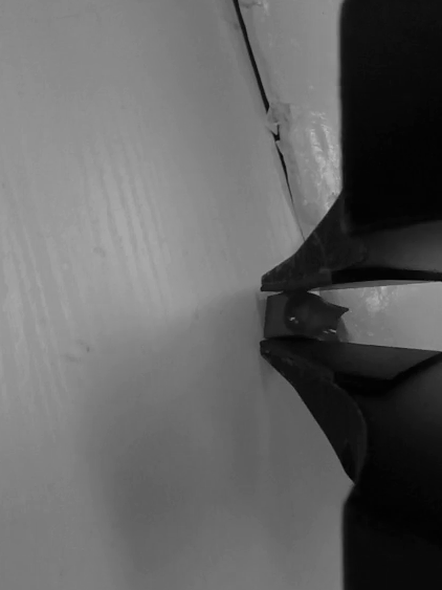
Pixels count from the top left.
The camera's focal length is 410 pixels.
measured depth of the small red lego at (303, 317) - 13.7 cm
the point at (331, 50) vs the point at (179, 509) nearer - the point at (179, 509)
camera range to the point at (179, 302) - 14.0 cm
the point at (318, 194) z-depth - 17.5 cm
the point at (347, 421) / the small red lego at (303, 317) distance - 6.6 cm
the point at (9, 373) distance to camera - 11.3 cm
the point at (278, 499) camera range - 13.8 cm
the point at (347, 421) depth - 7.3 cm
